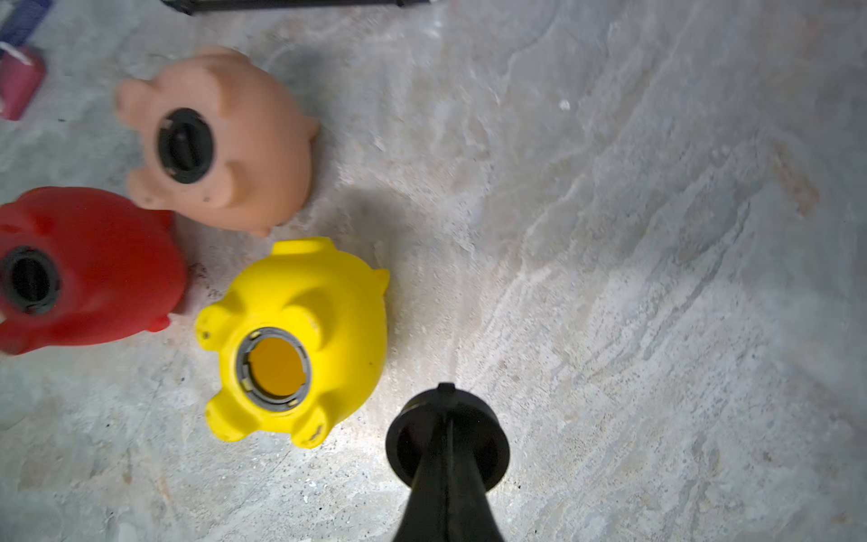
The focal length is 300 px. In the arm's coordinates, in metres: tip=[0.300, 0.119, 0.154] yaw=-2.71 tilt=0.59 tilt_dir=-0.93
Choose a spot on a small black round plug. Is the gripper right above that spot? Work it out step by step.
Small black round plug: pixel (403, 446)
Where the gripper would land: (469, 357)
Offset right in the picture ≈ -0.011 m
Offset up in the picture ≈ 0.000 m
Picture right, in the arm's axes = (cos(yaw), sin(yaw)) = (cos(-2.71), sin(-2.71)) = (-0.908, -0.418)
Picture up, in the arm's axes = (-sin(yaw), cos(yaw)) = (0.418, -0.908)
Move = offset right × picture right + offset up × picture up = -0.011 × (-0.908, -0.418) + 0.000 × (0.418, -0.908) = (0.010, 0.005) m
Goal = tip + move = (0.300, 0.119) + (0.010, 0.005) = (0.310, 0.124) m
Distance to move = √(0.010² + 0.005²) = 0.011 m
Lined up (within 0.02 m)? 0.011 < 0.02, so yes
